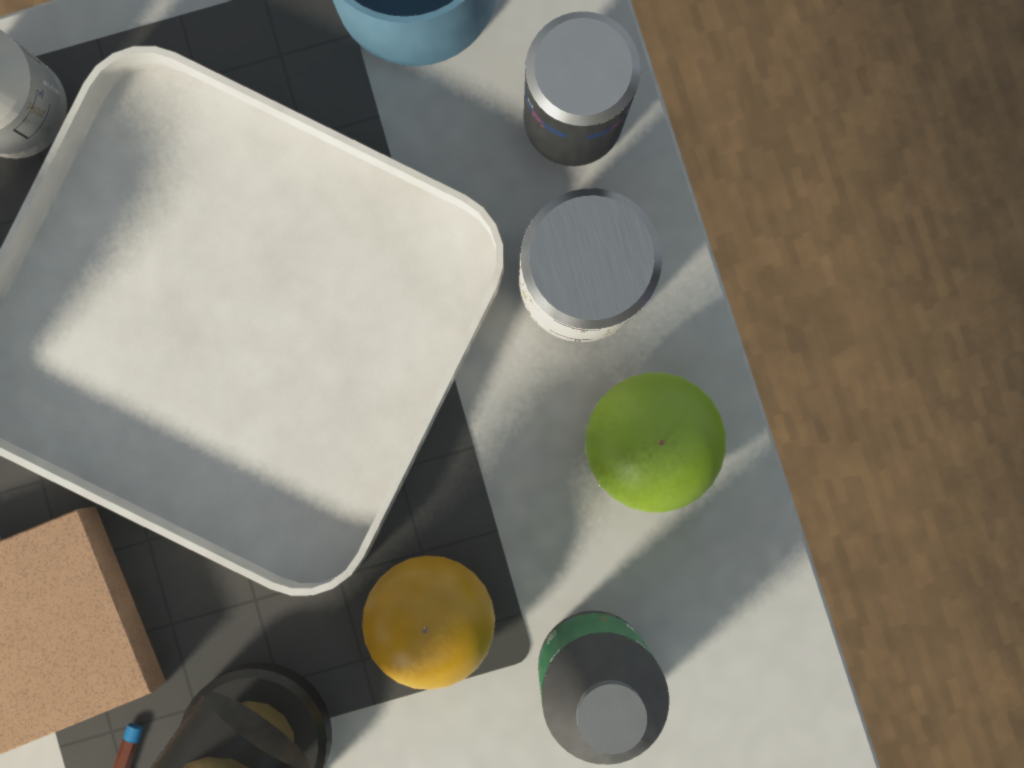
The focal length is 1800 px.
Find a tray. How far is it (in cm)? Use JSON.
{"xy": [233, 319], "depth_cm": 95.2}
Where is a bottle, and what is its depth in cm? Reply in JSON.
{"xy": [601, 688], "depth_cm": 77.4}
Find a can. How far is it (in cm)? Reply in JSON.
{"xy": [588, 264], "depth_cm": 83.5}
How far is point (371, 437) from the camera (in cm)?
95.0
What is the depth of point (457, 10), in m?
0.87
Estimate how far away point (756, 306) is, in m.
1.84
